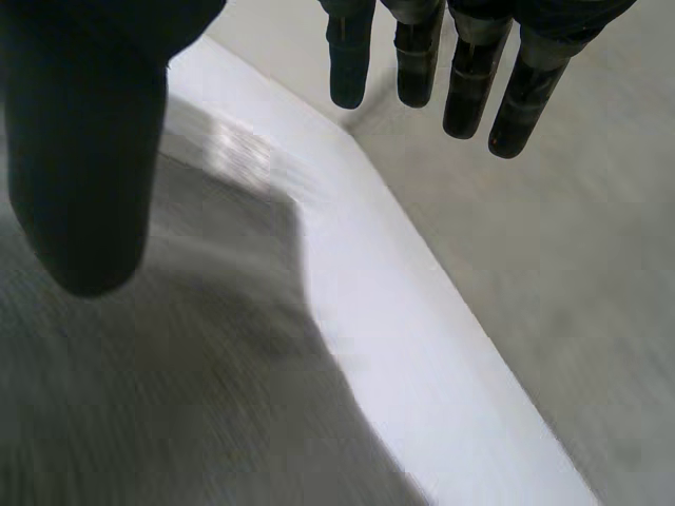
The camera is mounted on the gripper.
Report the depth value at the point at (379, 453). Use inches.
approximately 11.7 inches
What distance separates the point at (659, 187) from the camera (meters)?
approximately 0.578 meters
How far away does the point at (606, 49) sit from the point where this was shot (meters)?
approximately 0.652 meters
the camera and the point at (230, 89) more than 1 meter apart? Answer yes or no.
no
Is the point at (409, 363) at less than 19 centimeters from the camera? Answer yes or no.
no
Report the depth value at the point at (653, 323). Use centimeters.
approximately 55.4 centimeters
